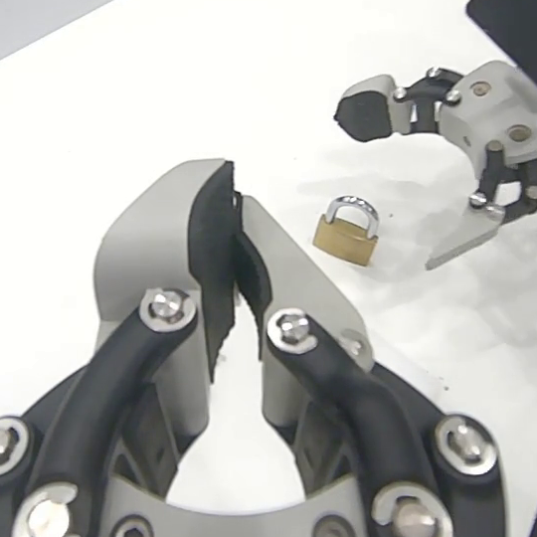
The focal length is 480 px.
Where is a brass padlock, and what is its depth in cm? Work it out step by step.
Position in the image: (347, 242)
Edge pixels: (320, 218), (376, 237)
Size in the image = sqrt((376 - 320)^2 + (237 - 218)^2) = 59 px
Real size: about 4.2 cm
Depth = focal length * real size / size in the image = 480 * 4.2 / 59 = 34.2 cm
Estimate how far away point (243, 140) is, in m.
0.446
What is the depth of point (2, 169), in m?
0.407
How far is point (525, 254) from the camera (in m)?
0.381
